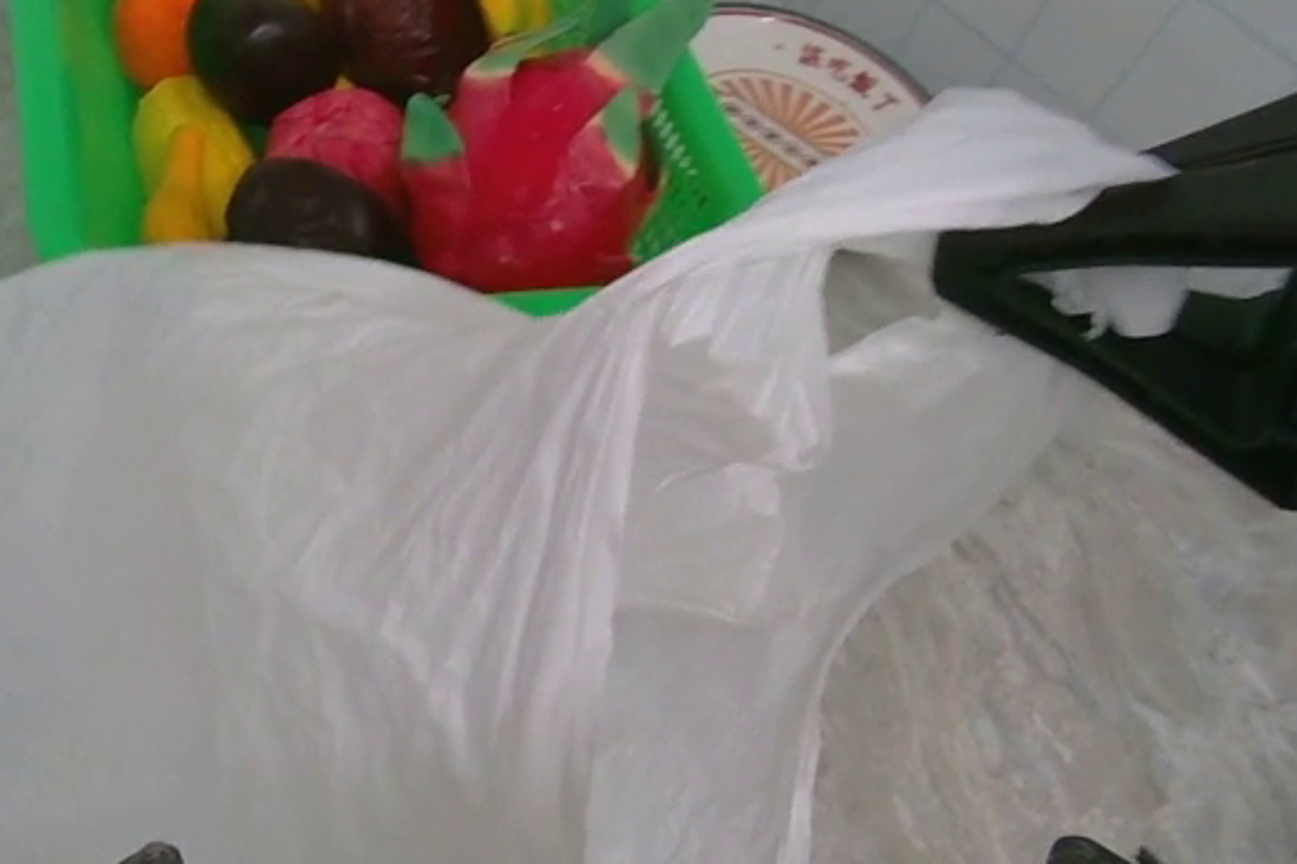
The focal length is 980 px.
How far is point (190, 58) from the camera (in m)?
0.413
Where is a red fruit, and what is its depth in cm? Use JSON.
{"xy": [344, 130], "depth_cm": 38.8}
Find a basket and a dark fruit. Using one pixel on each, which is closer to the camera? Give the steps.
Basket: pixel (73, 93), depth ≈ 35.0 cm
Dark fruit: pixel (262, 46), depth ≈ 40.2 cm
Compare the depths: 35.0 < 40.2
Closer: basket
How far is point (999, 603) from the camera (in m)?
0.441
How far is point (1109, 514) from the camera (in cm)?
48.5
